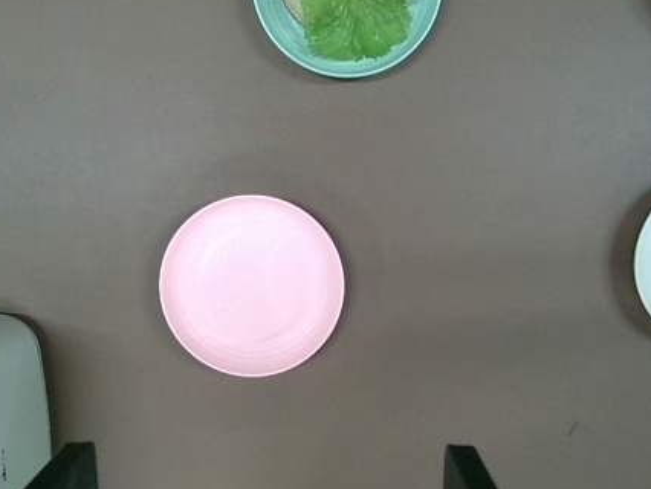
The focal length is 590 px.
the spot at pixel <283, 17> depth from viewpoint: 626mm
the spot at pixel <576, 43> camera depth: 656mm
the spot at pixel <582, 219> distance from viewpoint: 674mm
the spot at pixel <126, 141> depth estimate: 642mm
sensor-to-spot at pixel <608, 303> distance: 685mm
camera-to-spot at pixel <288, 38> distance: 626mm
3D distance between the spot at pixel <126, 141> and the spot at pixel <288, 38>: 207mm
